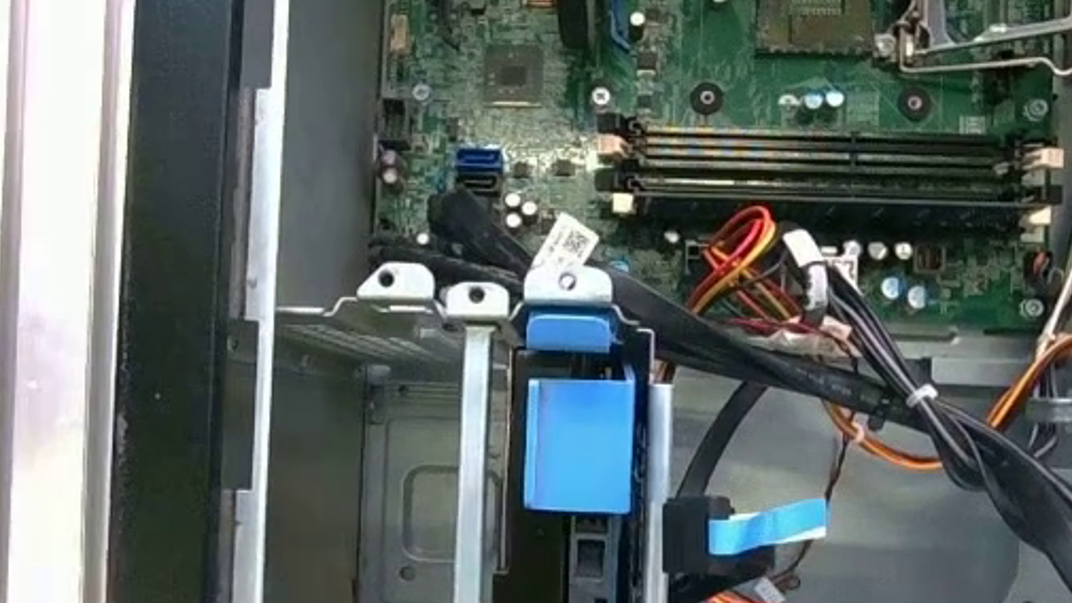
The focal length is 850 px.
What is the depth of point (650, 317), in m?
0.24
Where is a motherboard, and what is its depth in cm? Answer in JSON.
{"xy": [642, 62], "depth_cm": 30.8}
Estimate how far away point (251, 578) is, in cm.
15.9
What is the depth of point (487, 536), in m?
0.17
